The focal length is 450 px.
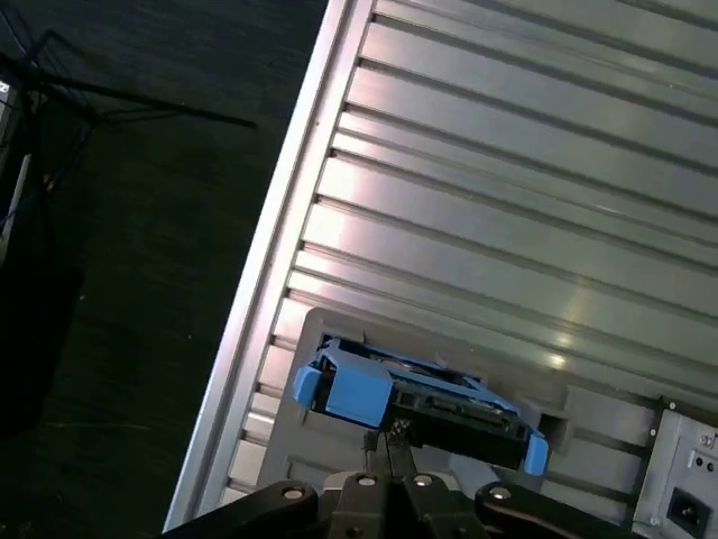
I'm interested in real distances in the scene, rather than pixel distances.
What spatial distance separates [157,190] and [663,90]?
1106 mm

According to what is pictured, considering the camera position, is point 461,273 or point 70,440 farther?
point 70,440

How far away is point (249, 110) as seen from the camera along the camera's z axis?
115.6 cm

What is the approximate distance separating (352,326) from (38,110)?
1.212 m

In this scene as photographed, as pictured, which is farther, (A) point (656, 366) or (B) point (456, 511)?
(A) point (656, 366)

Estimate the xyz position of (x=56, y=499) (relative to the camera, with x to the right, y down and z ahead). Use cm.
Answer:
(-78.9, 58.5, 114.4)

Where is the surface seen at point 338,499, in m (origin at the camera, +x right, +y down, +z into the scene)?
(-0.005, 0.057, 0.112)

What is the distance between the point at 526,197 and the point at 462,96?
3.87 inches

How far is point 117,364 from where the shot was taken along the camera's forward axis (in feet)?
3.744

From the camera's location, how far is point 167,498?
115.2cm

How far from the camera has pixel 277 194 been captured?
1.172 ft

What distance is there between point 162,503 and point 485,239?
1186 millimetres

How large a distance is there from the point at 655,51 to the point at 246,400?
43.9 cm

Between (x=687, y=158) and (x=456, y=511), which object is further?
(x=687, y=158)

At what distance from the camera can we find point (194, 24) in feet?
3.831

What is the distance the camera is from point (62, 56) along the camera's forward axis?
1.160m

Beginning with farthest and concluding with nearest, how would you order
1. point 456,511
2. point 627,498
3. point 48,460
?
1. point 48,460
2. point 627,498
3. point 456,511

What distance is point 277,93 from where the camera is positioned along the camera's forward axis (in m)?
1.158

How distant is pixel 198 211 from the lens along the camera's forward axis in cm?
114.7

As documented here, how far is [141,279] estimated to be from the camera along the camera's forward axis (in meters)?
1.143

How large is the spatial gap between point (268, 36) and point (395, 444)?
1.248 meters

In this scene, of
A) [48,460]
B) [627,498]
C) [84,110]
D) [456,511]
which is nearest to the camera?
[456,511]

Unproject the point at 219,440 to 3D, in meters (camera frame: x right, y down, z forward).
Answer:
(-0.112, 0.133, 0.355)
